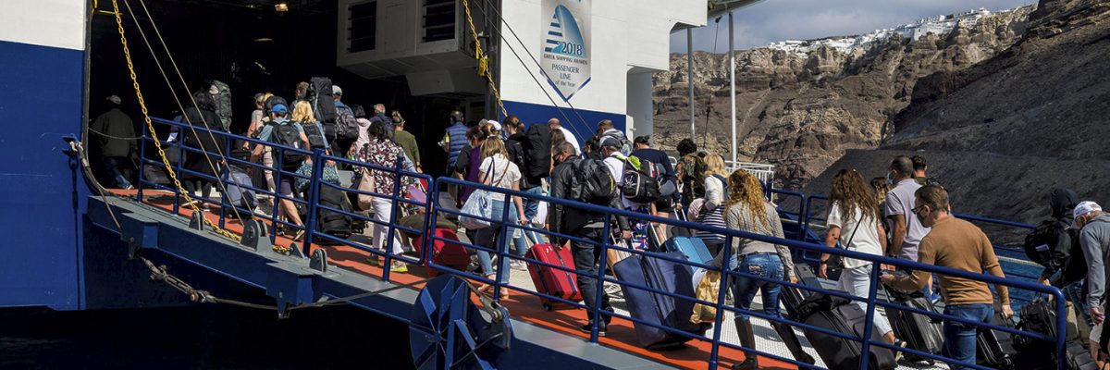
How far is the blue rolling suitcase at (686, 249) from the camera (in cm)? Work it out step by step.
Opposite edges: (666, 240), (712, 260)
True size: about 36.2 cm
Size in the image = sqrt((712 - 666)^2 + (260 - 240)^2) = 50 px
Focal length: about 1070 px
Depth = focal length * true size / size in the image = 1070 * 36.2 / 50 = 774.7 cm
